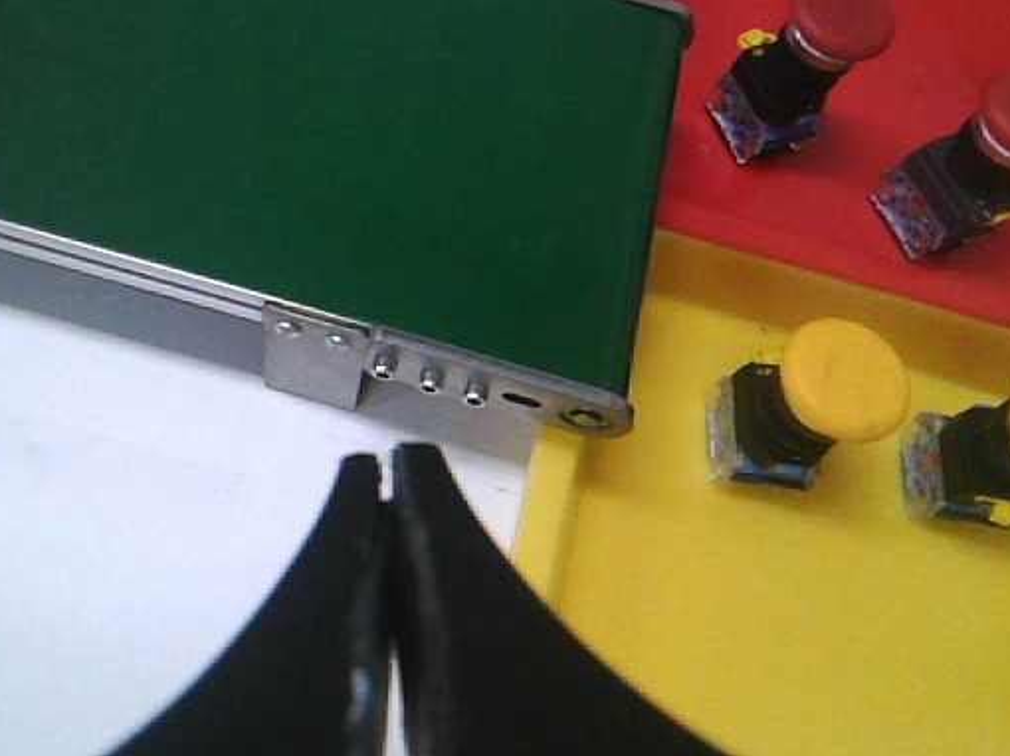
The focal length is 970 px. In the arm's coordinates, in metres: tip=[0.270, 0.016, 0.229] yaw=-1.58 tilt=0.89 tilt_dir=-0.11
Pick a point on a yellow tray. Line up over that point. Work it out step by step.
Yellow tray: at (816, 620)
Spot straight below the gripper: (327, 716)
Gap right in the picture ≈ 0.160 m
Gap up in the picture ≈ 0.028 m
Picture right, in the arm's axes = (cos(yaw), sin(yaw)) = (cos(-1.58), sin(-1.58)) = (-0.009, -1.000)
Picture up, in the arm's axes = (-sin(yaw), cos(yaw)) = (1.000, -0.009)
Move = gap right × picture right + gap up × picture up = 0.160 × (-0.009, -1.000) + 0.028 × (1.000, -0.009) = (0.027, -0.160) m
New position = tip + move = (0.270, 0.016) + (0.027, -0.160) = (0.297, -0.144) m
Distance to move = √(0.027² + (-0.160)²) = 0.162 m
Already lined up (within 0.02 m)? 0.162 ≥ 0.02, so no
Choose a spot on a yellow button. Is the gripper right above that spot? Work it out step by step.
Yellow button: at (844, 377)
Spot straight below the gripper: (327, 716)
Gap right in the picture ≈ 0.145 m
Gap up in the picture ≈ 0.081 m
Picture right, in the arm's axes = (cos(yaw), sin(yaw)) = (cos(-1.58), sin(-1.58)) = (-0.009, -1.000)
Picture up, in the arm's axes = (-sin(yaw), cos(yaw)) = (1.000, -0.009)
Move = gap right × picture right + gap up × picture up = 0.145 × (-0.009, -1.000) + 0.081 × (1.000, -0.009) = (0.080, -0.146) m
New position = tip + move = (0.270, 0.016) + (0.080, -0.146) = (0.350, -0.130) m
Distance to move = √(0.080² + (-0.146)²) = 0.166 m
Lined up (within 0.02 m)? 0.166 ≥ 0.02, so no
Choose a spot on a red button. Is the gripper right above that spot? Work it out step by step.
Red button: at (844, 16)
Spot straight below the gripper: (327, 716)
Gap right in the picture ≈ 0.173 m
Gap up in the picture ≈ 0.214 m
Picture right, in the arm's axes = (cos(yaw), sin(yaw)) = (cos(-1.58), sin(-1.58)) = (-0.009, -1.000)
Picture up, in the arm's axes = (-sin(yaw), cos(yaw)) = (1.000, -0.009)
Move = gap right × picture right + gap up × picture up = 0.173 × (-0.009, -1.000) + 0.214 × (1.000, -0.009) = (0.212, -0.175) m
New position = tip + move = (0.270, 0.016) + (0.212, -0.175) = (0.482, -0.159) m
Distance to move = √(0.212² + (-0.175)²) = 0.275 m
Lined up (within 0.02 m)? 0.275 ≥ 0.02, so no
